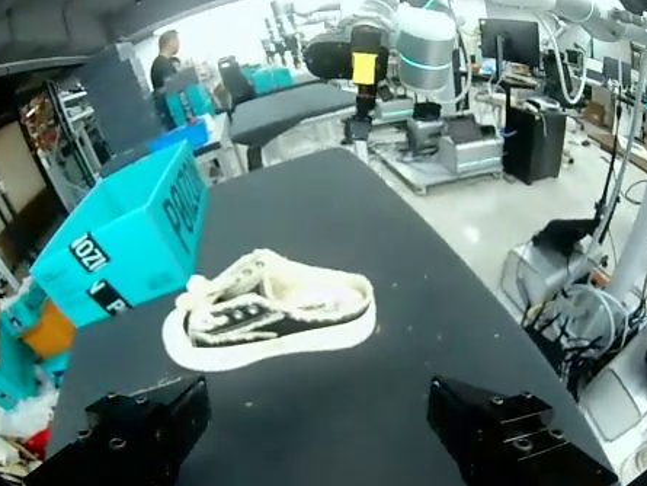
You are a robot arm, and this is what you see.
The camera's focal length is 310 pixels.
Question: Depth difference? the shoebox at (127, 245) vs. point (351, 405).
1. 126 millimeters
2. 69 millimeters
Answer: 1

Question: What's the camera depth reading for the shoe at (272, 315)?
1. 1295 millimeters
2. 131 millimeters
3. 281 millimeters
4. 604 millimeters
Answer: 3

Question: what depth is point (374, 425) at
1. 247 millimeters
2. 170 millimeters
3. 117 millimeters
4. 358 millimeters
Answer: 1

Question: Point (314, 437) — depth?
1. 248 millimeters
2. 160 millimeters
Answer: 1

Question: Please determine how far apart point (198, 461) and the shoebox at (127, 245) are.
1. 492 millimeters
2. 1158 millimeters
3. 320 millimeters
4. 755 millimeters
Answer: 3

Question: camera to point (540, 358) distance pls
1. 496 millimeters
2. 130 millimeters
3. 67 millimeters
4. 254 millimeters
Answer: 4

